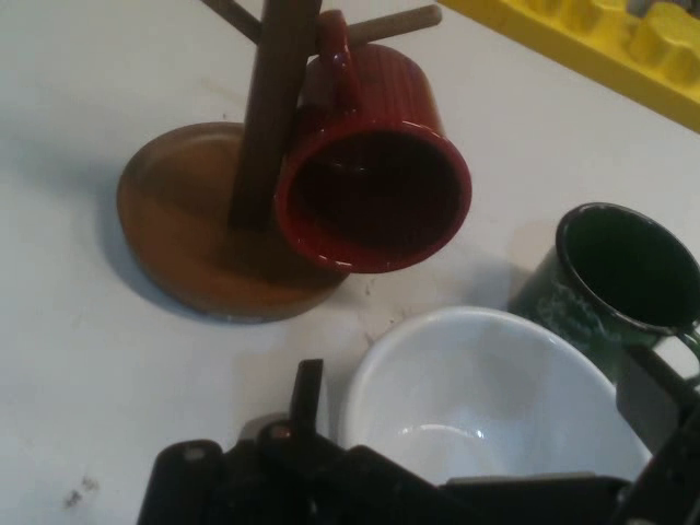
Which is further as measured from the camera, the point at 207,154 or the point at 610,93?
the point at 610,93

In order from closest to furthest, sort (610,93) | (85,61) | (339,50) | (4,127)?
(339,50)
(4,127)
(85,61)
(610,93)

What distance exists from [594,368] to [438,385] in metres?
0.072

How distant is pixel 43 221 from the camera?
1.215 feet

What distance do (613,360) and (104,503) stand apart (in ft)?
0.818

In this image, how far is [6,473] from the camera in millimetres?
283

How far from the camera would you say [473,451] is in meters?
0.326

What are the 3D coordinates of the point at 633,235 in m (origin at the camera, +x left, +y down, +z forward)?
(-0.156, -0.014, 0.368)

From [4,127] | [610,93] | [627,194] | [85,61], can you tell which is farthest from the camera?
[610,93]

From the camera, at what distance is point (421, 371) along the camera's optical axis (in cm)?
31.6

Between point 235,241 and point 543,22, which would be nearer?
point 235,241

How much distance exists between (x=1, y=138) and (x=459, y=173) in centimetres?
27.6

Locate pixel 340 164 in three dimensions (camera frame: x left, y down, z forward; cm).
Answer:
(0.6, -5.9, 40.2)

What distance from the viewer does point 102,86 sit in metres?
0.454

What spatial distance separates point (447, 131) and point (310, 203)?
202mm

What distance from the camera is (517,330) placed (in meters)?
0.308

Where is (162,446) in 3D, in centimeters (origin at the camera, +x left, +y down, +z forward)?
(8.7, 8.6, 30.8)

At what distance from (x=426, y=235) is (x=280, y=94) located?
0.350ft

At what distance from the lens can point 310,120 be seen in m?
0.318

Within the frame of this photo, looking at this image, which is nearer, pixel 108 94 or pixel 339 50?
pixel 339 50

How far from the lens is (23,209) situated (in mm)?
371

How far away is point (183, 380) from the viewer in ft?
1.086

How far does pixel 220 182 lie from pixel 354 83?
13.5cm
